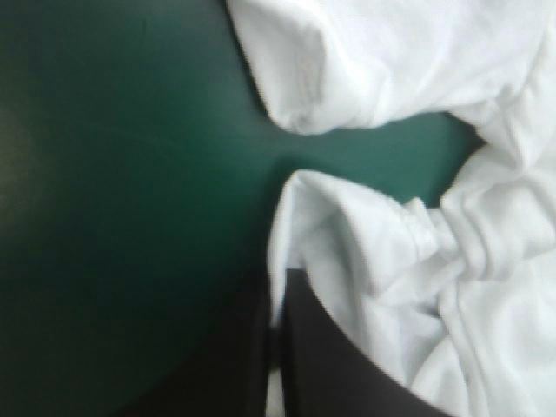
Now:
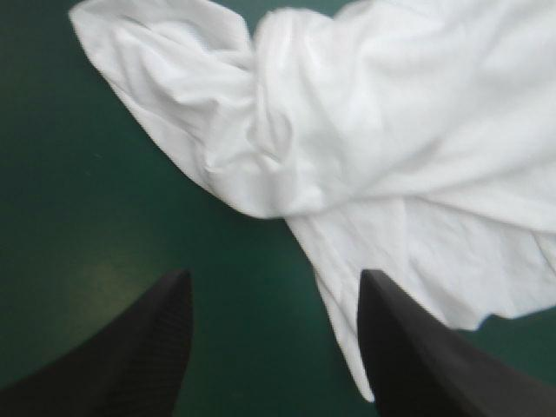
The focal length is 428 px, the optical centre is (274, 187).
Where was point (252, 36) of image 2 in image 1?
out of view
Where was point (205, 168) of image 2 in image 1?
out of view
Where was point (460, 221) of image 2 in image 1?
out of view
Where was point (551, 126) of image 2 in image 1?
out of view
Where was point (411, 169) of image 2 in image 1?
out of view
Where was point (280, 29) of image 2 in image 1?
out of view
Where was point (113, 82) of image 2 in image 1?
out of view
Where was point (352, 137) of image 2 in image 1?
out of view
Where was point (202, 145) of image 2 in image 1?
out of view
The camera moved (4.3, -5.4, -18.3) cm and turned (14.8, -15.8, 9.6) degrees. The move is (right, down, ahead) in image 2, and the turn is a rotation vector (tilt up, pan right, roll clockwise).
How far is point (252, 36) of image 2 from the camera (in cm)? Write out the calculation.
Match in image 1: out of view, so can't triangulate
Depth by eye ≈ 28.0 cm
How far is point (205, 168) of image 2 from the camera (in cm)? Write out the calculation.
Match in image 1: out of view, so can't triangulate
Depth by eye ≈ 28.3 cm
